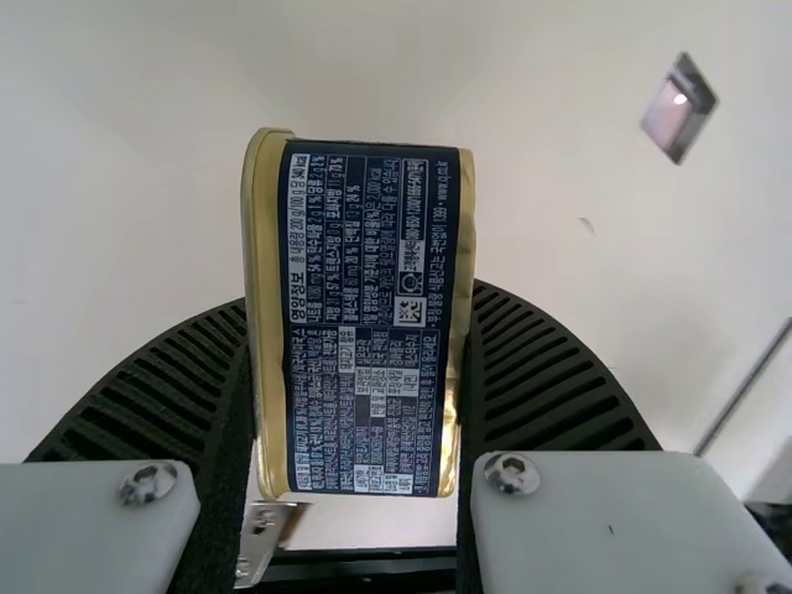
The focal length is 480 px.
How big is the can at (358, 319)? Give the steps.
Real size ≈ 8.1 cm
Edge pixels: (358, 142), (358, 493)
Size in the image = 493 - 142 = 351 px
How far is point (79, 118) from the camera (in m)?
0.171
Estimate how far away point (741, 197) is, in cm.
38.9
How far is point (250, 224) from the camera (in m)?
0.100
